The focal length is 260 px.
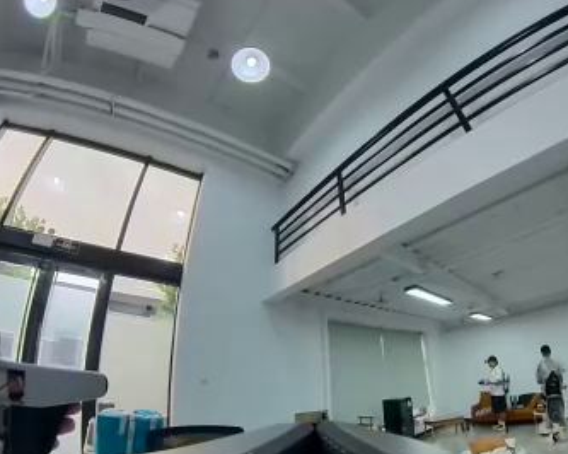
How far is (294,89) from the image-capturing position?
4.131m

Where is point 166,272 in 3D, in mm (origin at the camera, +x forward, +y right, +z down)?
(3314, -1582, 546)

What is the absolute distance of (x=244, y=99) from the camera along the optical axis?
14.313 ft

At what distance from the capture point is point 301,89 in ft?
13.537

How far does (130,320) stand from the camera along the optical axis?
111.39 inches

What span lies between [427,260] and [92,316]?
4.032 m

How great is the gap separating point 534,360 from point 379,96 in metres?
5.580

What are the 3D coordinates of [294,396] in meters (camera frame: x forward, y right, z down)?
(3.020, 0.092, 2.311)

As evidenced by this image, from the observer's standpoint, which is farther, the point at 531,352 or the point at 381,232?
the point at 531,352

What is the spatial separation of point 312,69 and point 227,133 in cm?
166.2

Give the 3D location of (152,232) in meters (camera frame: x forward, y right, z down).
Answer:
(3.520, -1.836, 0.023)

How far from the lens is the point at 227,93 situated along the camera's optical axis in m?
4.255

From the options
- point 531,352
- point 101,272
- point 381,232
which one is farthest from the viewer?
point 531,352

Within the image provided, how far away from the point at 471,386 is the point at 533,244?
3968 mm

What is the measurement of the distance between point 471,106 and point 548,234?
1.675 metres

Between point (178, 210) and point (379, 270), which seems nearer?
point (379, 270)

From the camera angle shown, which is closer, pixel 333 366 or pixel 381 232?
pixel 381 232

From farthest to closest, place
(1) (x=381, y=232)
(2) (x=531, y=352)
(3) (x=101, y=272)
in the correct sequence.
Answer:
(2) (x=531, y=352), (3) (x=101, y=272), (1) (x=381, y=232)

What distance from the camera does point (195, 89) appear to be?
4198mm

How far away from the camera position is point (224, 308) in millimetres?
3248

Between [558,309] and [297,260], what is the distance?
17.294 ft

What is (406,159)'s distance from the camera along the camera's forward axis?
89.11 inches

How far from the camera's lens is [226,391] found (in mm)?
2676
